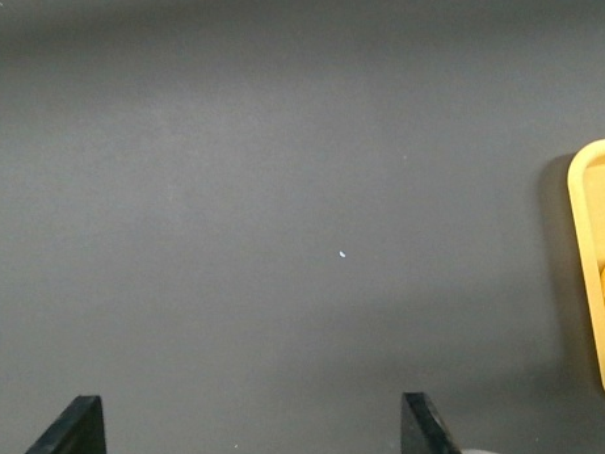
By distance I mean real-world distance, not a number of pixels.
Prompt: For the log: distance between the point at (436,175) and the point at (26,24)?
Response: Straight line: 0.440 m.

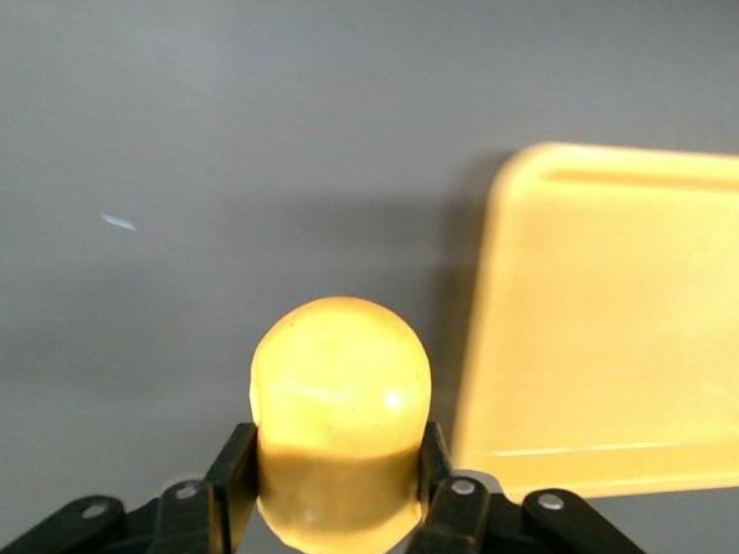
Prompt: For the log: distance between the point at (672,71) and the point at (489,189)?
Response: Straight line: 0.138 m.

